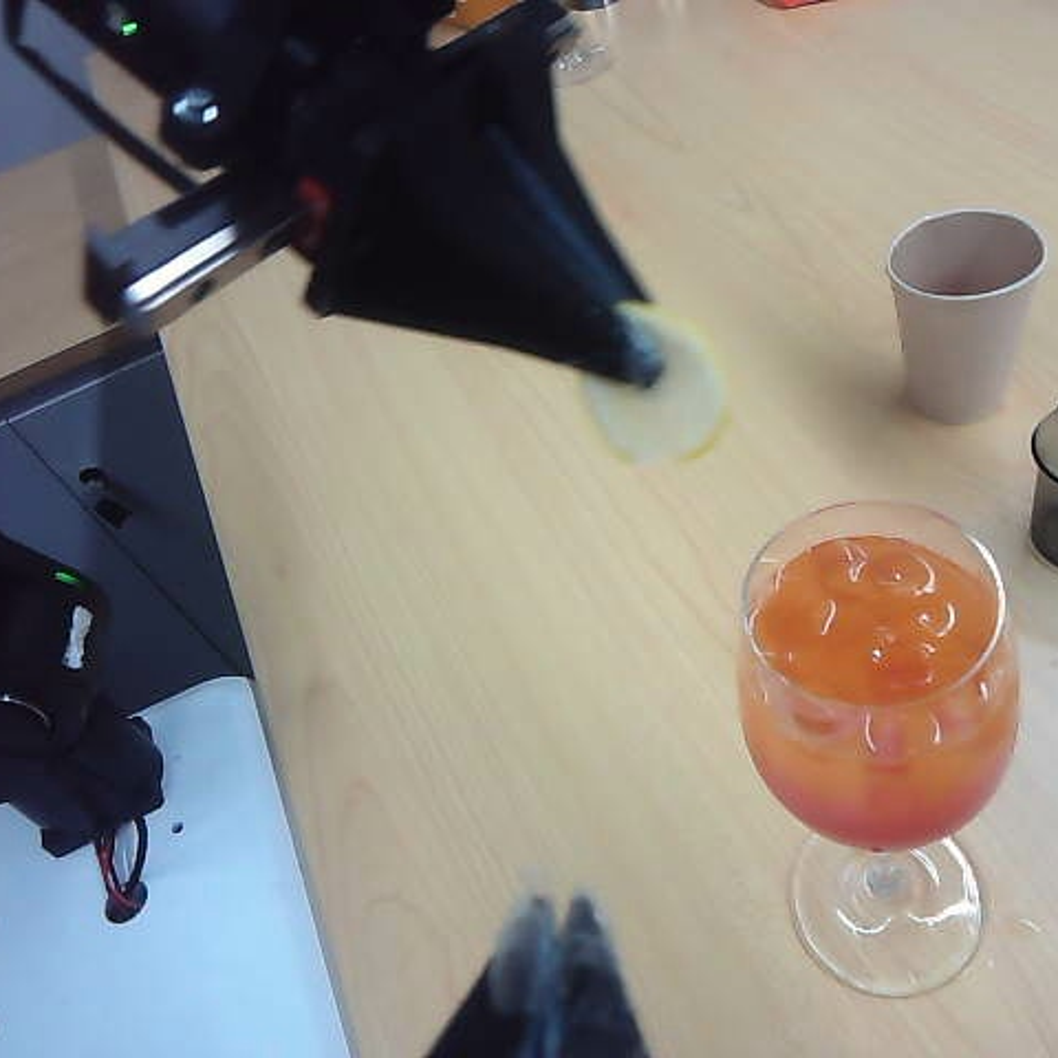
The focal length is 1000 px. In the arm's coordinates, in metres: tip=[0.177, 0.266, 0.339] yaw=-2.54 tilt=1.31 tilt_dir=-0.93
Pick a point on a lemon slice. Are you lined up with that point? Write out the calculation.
Lemon slice: pixel (664, 406)
Where the gripper would land if lowered straight down: below the image
Error right in the image ≈ -0.002 m
Error up in the image ≈ 0.156 m
Image right, in the arm's axes = (cos(yaw), sin(yaw)) = (cos(-2.54), sin(-2.54)) = (-0.824, -0.566)
Image up, in the arm's axes = (-sin(yaw), cos(yaw)) = (0.566, -0.824)
Move = error right × image right + error up × image up = -0.002 × (-0.824, -0.566) + 0.156 × (0.566, -0.824) = (0.090, -0.127) m
Target = tip + move = (0.177, 0.266) + (0.090, -0.127) = (0.267, 0.139) m
Length of the move = √(0.090² + (-0.127)²) = 0.156 m
Lined up (within 0.02 m)? 0.156 ≥ 0.02, so no
